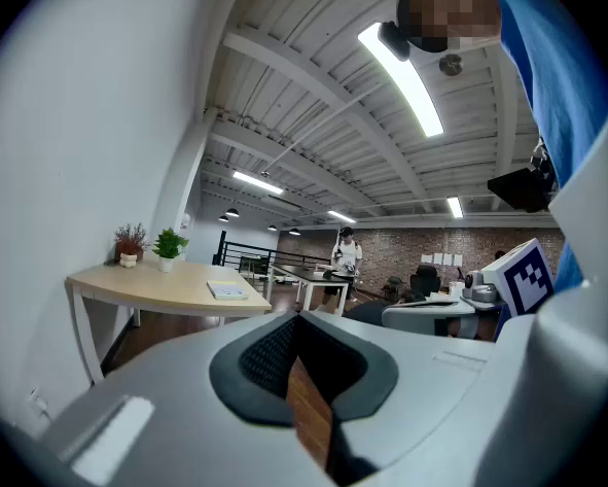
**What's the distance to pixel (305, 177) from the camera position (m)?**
~3.13 metres.

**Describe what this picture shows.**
It is a wide-angle view of an open office with tables, potted plants, a brick wall at the back, a person standing in the distance and part of someone in blue close by on the right.

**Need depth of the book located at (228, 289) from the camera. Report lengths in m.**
~0.83 metres.

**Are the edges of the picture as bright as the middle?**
No, the corners fade to black around a wide, curved view.

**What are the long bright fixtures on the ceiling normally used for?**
They are used to light the room.

